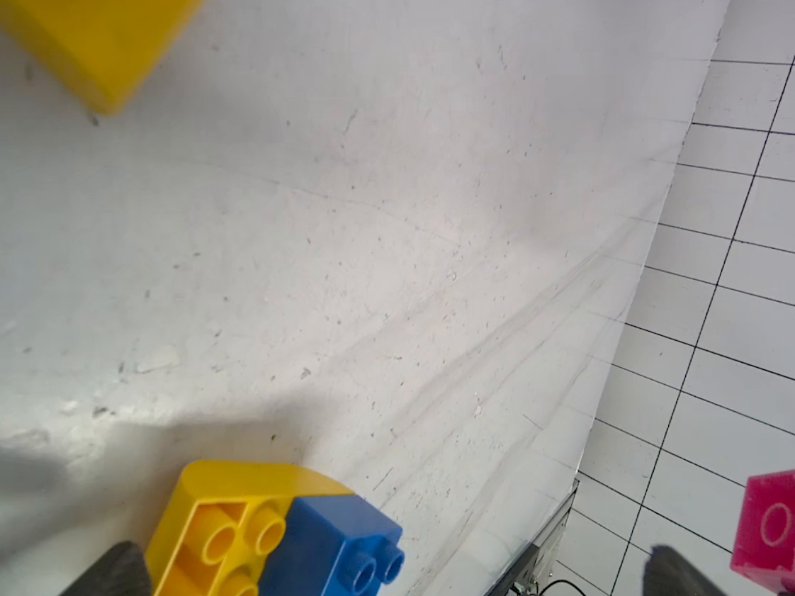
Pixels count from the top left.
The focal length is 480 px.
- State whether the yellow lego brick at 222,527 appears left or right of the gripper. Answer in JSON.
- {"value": "left"}
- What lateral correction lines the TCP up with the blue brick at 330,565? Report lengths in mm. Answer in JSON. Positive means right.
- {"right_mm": -17}
